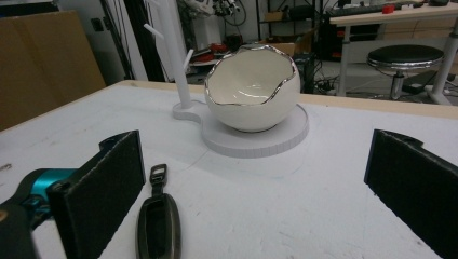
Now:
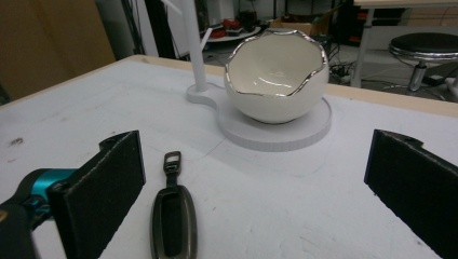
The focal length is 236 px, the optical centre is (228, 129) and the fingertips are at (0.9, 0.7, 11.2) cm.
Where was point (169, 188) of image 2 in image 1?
[154, 196]
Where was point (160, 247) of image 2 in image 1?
[145, 251]
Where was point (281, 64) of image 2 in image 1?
[257, 77]
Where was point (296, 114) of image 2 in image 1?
[274, 121]
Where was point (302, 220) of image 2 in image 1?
[282, 217]
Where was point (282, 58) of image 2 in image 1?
[258, 72]
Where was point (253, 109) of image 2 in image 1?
[233, 119]
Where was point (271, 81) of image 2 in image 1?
[250, 93]
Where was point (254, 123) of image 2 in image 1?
[236, 133]
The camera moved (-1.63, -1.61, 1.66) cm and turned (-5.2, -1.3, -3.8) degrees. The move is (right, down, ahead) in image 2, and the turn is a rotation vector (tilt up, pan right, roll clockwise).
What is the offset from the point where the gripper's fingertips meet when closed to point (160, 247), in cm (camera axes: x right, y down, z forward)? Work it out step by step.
Match in image 1: (145, 251)
Lens distortion: small
Corrected for the turn = (145, 251) rotated by (5.2, 1.3, 3.8) degrees = (147, 219)
Shift in y = 219 - 247 = -28 px
Pixels from centre = 219 - 129 = 90 px
Depth = (focal length * move down - pixels from centre * move ahead) / shift = (236 * (-1.61) - 90 * 1.66) / (-28) = (-379.96 - 149.4) / (-28) = -529.36 / (-28) = 18.9 cm
Right of the camera ≈ -5.5 cm
Down from the camera ≈ 9.6 cm
Offset = (right, down, depth) - fingertips = (-5.5, 9.6, 18.9) - (0.9, 0.7, 11.2) = (-6.4, 8.9, 7.7) cm
If I closed now, would that point be between the fingertips? no
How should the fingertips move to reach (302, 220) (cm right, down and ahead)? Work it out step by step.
Match in image 1: (282, 217)
Lens distortion: small
Corrected for the turn = (282, 217) rotated by (5.2, 1.3, 3.8) degrees = (281, 197)
Shift in y = 197 - 220 = -23 px
Pixels from centre = 197 - 129 = 68 px
Depth = (focal length * move down - pixels from centre * move ahead) / shift = (236 * (-1.61) - 68 * 1.66) / (-23) = (-379.96 - 112.88) / (-23) = -492.84 / (-23) = 21.4 cm
Right of the camera ≈ 6.8 cm
Down from the camera ≈ 8.4 cm
Offset = (right, down, depth) - fingertips = (6.8, 8.4, 21.4) - (0.9, 0.7, 11.2) = (5.9, 7.7, 10.2) cm
If I closed now, would that point be between the fingertips? no
